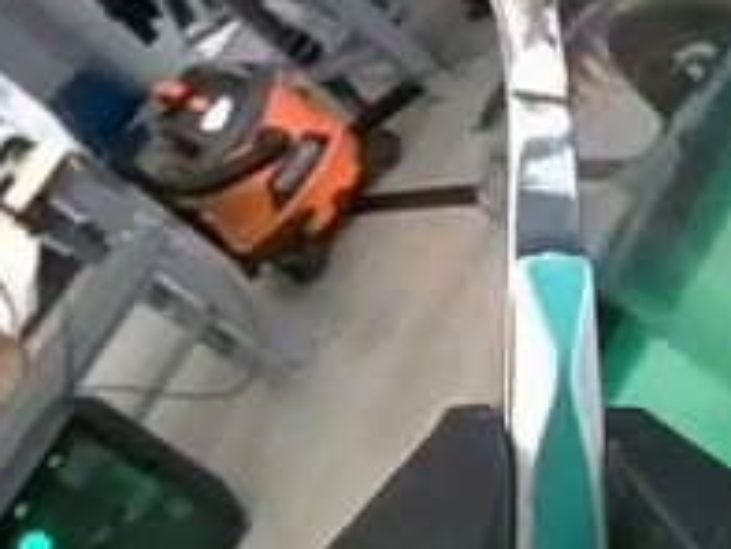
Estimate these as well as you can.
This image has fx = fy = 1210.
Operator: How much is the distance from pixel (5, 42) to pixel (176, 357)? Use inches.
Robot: 44.0 in
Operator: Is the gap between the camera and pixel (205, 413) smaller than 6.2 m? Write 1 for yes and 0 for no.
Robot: 1
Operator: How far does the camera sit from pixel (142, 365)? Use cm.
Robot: 348.4 cm
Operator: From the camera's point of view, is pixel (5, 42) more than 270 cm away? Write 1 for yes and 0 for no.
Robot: 1
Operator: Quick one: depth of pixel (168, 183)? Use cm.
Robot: 348.5 cm
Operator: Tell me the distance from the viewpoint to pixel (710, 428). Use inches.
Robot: 16.0 in
